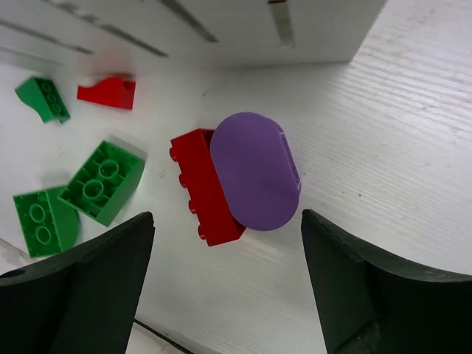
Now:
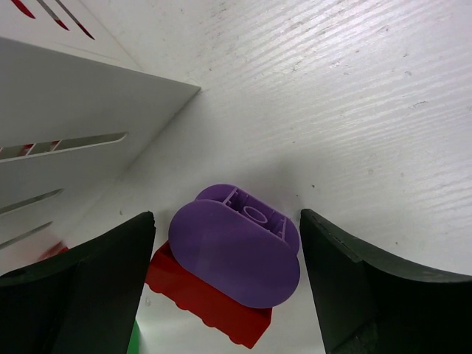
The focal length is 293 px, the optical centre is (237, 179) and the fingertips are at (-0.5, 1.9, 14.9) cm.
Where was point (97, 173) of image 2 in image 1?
[235, 52]
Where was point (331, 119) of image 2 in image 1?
[415, 163]
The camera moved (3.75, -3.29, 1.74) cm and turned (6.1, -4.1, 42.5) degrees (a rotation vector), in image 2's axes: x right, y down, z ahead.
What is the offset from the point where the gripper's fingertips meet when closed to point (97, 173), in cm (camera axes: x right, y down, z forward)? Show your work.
Same point in image 1: (235, 52)
Lens distortion: small
Corrected for the turn = (235, 52) rotated by (-6.1, 4.1, -42.5) degrees = (183, 111)
Disparity in x = 183 - 97 = 86 px
Pixels from centre = 183 - 237 = -54 px
Depth = (focal length * move right - pixels from centre * move ahead) / disparity = (293 * 3.75 - (-54) * 1.74) / 86 = (1098.75 - (-93.96)) / 86 = 1192.71 / 86 = 13.9 cm
Right of the camera = (x - centre x) * depth / focal length = (97 - 237) * 13.9 / 293 = -6.6 cm
Down from the camera = (y - centre y) * depth / focal length = (173 - 179) * 13.9 / 293 = -0.3 cm
Offset = (right, down, depth) - fingertips = (-6.6, -0.3, 13.9) - (-0.5, 1.9, 14.9) = (-6.1, -2.2, -1.0) cm
Is that point where the fingertips would close? no
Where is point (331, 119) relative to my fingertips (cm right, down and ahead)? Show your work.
Same point in image 1: (415, 163)
Lens distortion: small
Corrected for the turn = (415, 163) rotated by (-6.1, 4.1, -42.5) degrees = (390, 66)
Disparity in x = 390 - 331 = 59 px
Pixels from centre = 390 - 237 = 153 px
Depth = (focal length * move right - pixels from centre * move ahead) / disparity = (293 * 3.75 - 153 * 1.74) / 59 = (1098.75 - 266.22) / 59 = 832.53 / 59 = 14.1 cm
Right of the camera = (x - centre x) * depth / focal length = (331 - 237) * 14.1 / 293 = 4.5 cm
Down from the camera = (y - centre y) * depth / focal length = (119 - 179) * 14.1 / 293 = -2.9 cm
Offset = (right, down, depth) - fingertips = (4.5, -2.9, 14.1) - (-0.5, 1.9, 14.9) = (5.0, -4.8, -0.8) cm
Is that point where the fingertips would close? no
